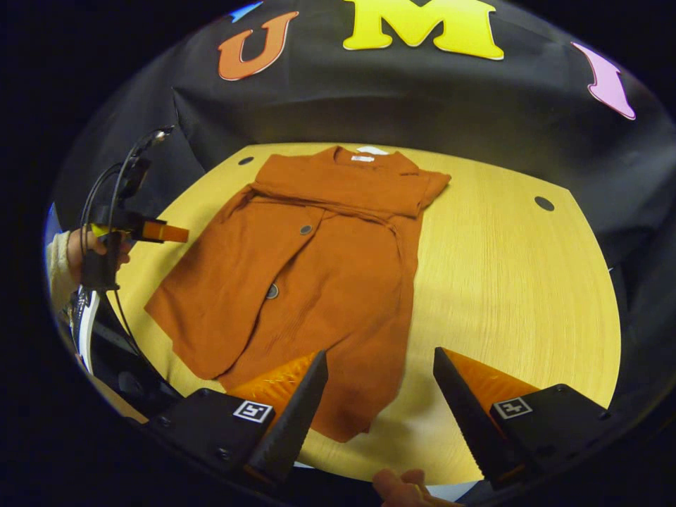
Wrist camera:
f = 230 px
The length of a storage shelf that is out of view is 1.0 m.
**Estimate how far from the lens the pale wooden tabletop at pixel column 512, row 282 is. Give it in inches. Round it.**
The photo places the pale wooden tabletop at pixel column 512, row 282 at a depth of 10 in.

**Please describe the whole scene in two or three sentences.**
A rust-orange garment with dark buttons lies on a light wooden table, with a sleeve folded across its upper part. Black gripper jaws with orange inner parts reach in from the bottom edge, and a hand holds another device at the left. Behind the table, colourful letter shapes are attached to a dark backdrop.

**Would you say the orange garment at pixel column 322, row 260 or point column 264, row 192 is farther from the camera?**
Looking at the orange garment at pixel column 322, row 260 and point column 264, row 192, the one further back is point column 264, row 192.

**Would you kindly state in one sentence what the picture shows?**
The picture shows a wide-angle view of a rust-orange buttoned garment lying partly folded on a light wooden table in front of a gripper.

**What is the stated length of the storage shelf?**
1.0 m

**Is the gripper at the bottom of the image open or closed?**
The gripper is open.

